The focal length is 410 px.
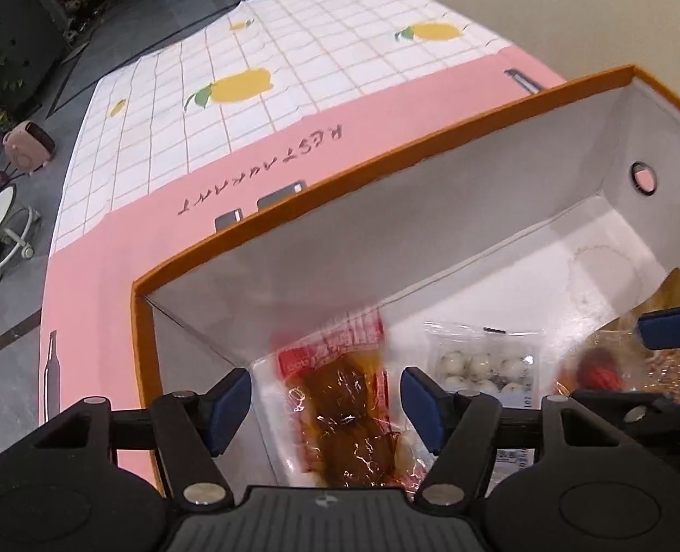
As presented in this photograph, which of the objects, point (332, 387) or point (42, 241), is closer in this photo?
point (332, 387)

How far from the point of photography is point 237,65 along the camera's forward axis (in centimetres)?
47.1

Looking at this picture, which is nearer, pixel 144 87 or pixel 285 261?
pixel 285 261

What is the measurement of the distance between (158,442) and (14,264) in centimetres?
146.8

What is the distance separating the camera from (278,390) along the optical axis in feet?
0.763

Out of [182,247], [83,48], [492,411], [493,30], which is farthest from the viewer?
[83,48]

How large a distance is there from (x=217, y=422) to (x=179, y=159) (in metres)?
0.354

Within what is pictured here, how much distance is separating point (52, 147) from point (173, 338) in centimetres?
179.0

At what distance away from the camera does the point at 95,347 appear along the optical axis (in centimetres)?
28.7

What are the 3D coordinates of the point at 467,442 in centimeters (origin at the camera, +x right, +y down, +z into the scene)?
(2.7, 3.4, 7.6)

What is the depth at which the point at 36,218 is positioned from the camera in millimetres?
1134

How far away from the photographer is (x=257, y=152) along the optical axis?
354mm

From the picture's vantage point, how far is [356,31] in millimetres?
443

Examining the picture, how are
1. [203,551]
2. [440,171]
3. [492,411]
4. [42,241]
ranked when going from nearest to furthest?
[203,551] → [492,411] → [440,171] → [42,241]

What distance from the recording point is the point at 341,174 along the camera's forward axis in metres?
0.156

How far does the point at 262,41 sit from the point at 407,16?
0.661 ft

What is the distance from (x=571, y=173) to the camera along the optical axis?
0.212 metres

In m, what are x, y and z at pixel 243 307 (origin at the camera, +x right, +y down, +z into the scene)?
(-0.048, 0.016, 0.196)

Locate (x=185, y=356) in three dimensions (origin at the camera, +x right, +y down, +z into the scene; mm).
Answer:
(-72, 37, 177)

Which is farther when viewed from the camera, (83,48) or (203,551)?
(83,48)

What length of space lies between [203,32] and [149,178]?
0.383 metres

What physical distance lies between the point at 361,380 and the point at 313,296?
0.165ft

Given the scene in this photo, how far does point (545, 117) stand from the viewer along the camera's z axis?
6.60 inches
